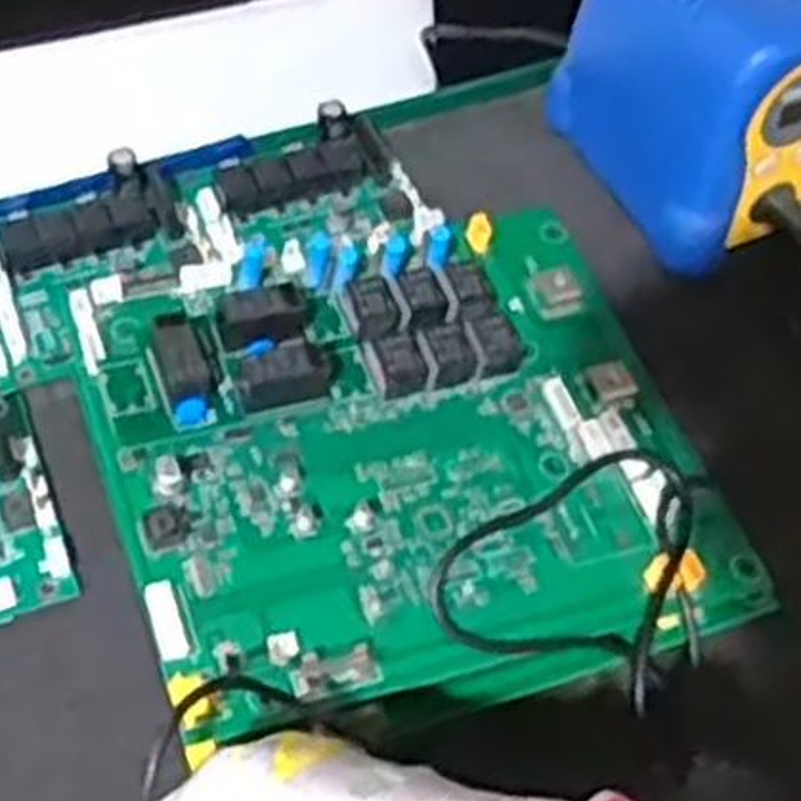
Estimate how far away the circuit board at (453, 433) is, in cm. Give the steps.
Edges: (122, 537), (675, 419)
Real size ≈ 19.7 cm
Size in the image = √((675 - 122)² + (537 - 419)²) = 565 px
Focal length ≈ 1350 px
Depth = focal length · real size / size in the image = 1350 · 19.7 / 565 = 47.1 cm
